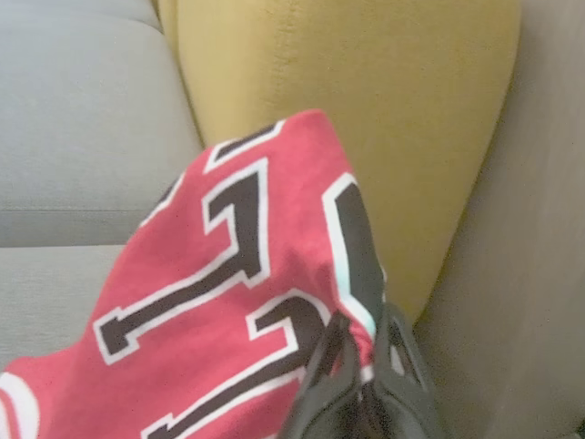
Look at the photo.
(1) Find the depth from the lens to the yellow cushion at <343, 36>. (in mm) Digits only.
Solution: 453
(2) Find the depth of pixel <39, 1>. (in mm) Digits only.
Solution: 1411
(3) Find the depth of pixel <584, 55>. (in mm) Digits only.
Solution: 435
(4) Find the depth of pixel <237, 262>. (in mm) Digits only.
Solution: 115
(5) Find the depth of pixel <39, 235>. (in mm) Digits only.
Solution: 524
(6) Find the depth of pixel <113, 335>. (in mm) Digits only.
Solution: 125
